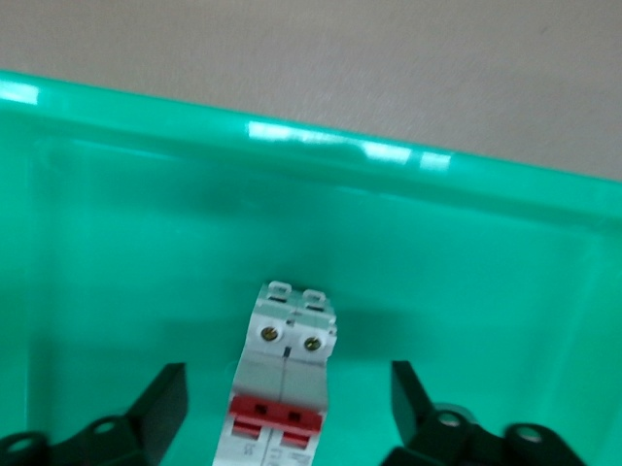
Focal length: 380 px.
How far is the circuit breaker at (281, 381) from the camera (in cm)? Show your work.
Actual size ≈ 3.4 cm
Opposite edges: (236, 371), (327, 392)
Size in the image = √((327 − 236)² + (392 − 371)²) = 93 px
Distance = focal length × actual size / size in the image = 380 × 3.4 / 93 = 13.9 cm
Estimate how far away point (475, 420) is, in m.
0.202
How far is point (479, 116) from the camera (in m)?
0.172
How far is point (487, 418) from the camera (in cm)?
20.3
